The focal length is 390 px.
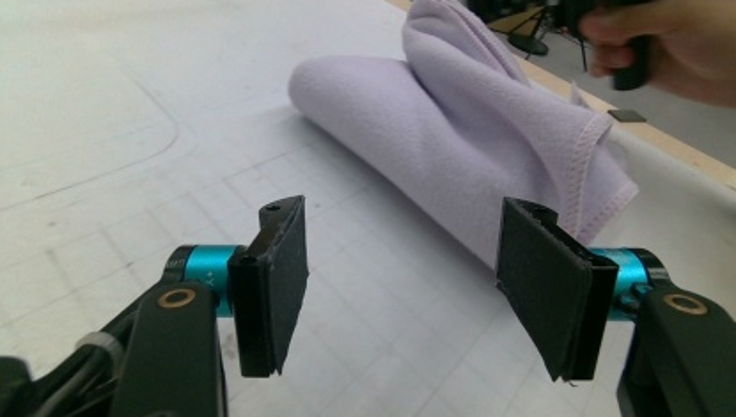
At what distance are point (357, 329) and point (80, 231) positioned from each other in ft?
0.409

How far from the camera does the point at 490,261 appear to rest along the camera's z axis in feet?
0.598

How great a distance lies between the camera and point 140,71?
0.253 m

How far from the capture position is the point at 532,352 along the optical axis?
171mm

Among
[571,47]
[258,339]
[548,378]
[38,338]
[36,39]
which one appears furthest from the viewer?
[571,47]

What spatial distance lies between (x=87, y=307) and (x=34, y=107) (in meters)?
0.138

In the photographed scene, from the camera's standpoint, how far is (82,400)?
0.191 ft

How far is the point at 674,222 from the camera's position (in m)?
0.269

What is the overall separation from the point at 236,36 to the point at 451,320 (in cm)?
28.2

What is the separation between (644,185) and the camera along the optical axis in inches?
11.70

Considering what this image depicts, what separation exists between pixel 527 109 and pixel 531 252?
0.107 m

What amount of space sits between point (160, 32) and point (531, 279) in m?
0.323

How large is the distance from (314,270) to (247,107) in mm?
133

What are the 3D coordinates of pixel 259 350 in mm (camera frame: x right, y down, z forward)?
(-20, 26, 72)

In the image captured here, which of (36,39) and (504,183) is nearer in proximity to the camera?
(504,183)

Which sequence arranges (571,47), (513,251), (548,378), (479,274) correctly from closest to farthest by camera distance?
(513,251) → (548,378) → (479,274) → (571,47)

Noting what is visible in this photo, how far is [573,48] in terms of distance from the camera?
2.655m

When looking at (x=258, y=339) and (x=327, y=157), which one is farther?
(x=327, y=157)

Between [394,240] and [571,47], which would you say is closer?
[394,240]

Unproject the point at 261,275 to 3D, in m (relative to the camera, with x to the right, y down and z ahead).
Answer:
(-0.019, 0.012, 0.069)

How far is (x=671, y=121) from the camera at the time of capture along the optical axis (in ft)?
7.101

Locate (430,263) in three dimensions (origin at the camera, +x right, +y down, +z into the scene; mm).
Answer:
(31, 27, 193)

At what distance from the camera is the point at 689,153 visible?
1.288 feet
